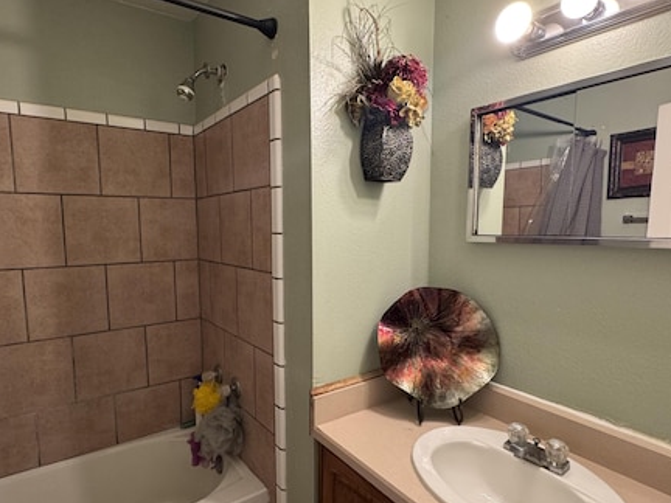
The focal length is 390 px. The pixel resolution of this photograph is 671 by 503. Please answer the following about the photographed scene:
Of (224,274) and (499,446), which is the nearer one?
(499,446)

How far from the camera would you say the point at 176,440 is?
1.72m

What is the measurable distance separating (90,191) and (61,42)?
572mm

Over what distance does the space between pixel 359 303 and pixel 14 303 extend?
1.31 metres

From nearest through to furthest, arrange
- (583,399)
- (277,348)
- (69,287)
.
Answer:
1. (583,399)
2. (277,348)
3. (69,287)

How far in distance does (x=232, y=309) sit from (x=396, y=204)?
764 mm

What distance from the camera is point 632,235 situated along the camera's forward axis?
97 centimetres

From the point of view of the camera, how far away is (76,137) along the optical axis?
4.94 feet

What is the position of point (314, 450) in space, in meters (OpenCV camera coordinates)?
(-0.07, 0.62, 1.17)

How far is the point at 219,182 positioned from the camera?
1.57 m

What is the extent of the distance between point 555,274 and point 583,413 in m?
0.38

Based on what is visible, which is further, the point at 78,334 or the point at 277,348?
the point at 78,334

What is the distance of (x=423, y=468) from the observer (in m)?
0.95

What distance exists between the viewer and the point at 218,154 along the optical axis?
158cm

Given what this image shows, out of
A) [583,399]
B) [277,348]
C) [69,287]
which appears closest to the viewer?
[583,399]

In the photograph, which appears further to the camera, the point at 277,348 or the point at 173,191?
the point at 173,191

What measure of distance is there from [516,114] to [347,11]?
577mm

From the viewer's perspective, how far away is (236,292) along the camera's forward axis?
58.9 inches

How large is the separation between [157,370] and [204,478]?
54cm

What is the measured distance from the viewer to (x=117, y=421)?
5.36ft

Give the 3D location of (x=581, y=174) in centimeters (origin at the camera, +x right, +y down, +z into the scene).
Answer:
(63, -19, 107)

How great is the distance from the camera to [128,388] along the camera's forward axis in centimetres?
165

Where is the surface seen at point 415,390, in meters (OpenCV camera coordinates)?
(0.24, 0.43, 1.19)
